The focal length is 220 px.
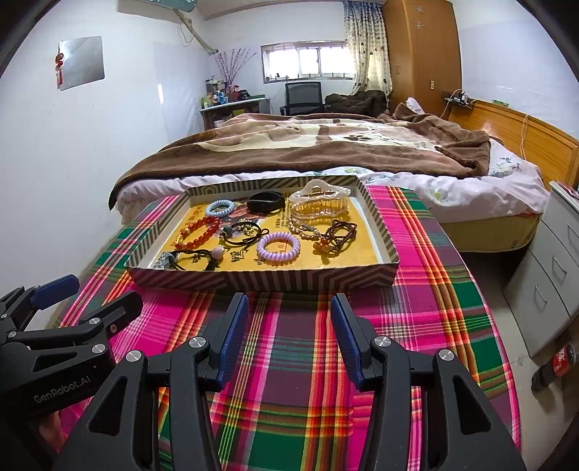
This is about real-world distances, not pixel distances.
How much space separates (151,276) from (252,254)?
0.421 ft

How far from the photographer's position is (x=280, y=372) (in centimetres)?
15.9

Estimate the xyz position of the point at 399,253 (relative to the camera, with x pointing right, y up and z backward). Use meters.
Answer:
(0.140, -0.012, -0.255)

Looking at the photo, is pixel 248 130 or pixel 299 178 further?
pixel 248 130

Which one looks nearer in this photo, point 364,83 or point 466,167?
point 466,167

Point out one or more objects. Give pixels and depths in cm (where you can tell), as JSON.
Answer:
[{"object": "striped cardboard tray", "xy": [253, 280], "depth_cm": 21.6}, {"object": "purple coil hair tie", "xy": [262, 249]}, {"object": "dark bottle", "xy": [557, 358]}]

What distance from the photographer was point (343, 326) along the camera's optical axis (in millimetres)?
91

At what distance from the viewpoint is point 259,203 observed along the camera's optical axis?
342 millimetres

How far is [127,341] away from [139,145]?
174.6 cm

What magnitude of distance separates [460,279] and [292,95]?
2.673 meters

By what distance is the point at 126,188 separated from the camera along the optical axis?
2.128 feet

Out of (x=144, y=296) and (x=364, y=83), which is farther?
(x=364, y=83)

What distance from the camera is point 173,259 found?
0.263 metres

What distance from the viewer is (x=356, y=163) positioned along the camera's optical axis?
2.144ft

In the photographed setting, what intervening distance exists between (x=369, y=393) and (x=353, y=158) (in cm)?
69.4

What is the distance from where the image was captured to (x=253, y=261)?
0.865ft

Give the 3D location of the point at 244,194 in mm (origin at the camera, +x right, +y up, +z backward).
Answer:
(-81, 91, -404)

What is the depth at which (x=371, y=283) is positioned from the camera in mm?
214
